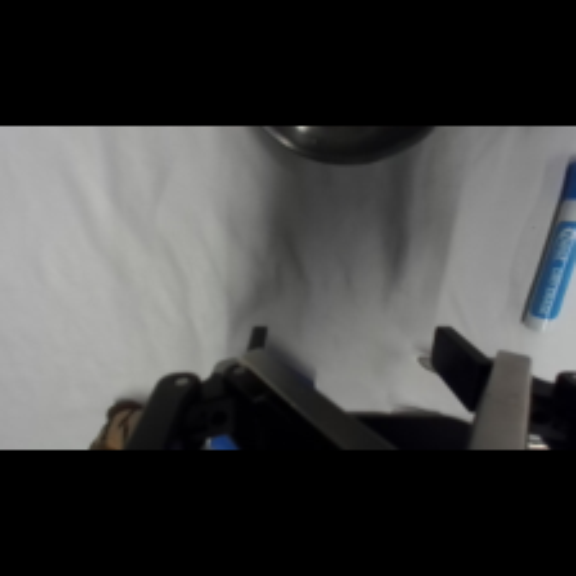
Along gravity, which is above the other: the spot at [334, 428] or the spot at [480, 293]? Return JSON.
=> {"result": "spot at [334, 428]"}
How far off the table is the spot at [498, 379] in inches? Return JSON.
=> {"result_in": 5.7}
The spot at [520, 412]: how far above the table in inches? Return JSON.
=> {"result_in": 6.3}
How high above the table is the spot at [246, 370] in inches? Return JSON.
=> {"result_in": 5.3}
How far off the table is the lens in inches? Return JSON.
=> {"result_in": 8.9}
